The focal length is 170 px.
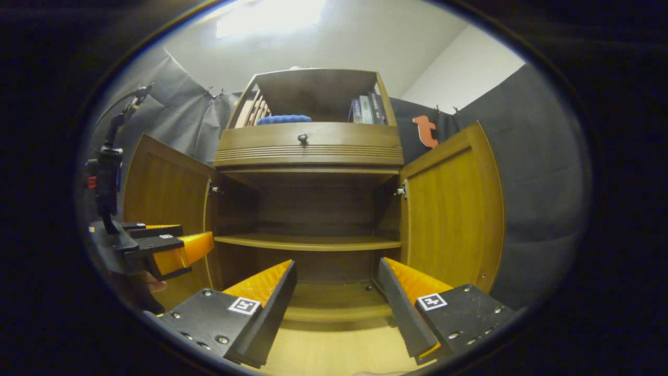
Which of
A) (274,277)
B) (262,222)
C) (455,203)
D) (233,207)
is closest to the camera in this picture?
(274,277)

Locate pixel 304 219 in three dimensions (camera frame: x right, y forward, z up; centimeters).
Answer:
(-13.4, 70.4, -13.4)

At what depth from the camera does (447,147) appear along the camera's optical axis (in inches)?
9.54

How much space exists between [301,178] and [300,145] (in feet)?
0.401

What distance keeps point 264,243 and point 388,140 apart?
1.532 ft

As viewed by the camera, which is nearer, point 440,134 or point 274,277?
point 274,277

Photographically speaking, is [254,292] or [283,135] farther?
[283,135]

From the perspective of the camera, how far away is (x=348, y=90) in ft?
2.260

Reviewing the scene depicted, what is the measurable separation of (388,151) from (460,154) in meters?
0.238

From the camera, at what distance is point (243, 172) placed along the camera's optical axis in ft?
1.315

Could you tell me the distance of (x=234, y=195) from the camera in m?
0.496

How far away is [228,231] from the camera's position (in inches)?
17.61

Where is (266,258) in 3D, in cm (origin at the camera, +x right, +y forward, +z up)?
(-32.0, 67.1, -35.0)

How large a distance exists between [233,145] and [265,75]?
49.5 centimetres

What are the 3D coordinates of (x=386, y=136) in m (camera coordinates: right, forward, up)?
(0.152, 0.449, 0.188)

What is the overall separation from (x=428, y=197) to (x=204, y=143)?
1.032m

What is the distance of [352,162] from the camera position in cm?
41.3

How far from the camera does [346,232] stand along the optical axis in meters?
0.714

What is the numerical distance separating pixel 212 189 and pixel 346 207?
536 millimetres

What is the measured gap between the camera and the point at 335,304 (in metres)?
0.475

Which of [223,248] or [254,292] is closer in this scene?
[254,292]

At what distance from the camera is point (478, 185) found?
7.01 inches

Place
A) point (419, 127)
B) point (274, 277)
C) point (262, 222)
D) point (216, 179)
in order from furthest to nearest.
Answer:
point (419, 127) → point (262, 222) → point (216, 179) → point (274, 277)
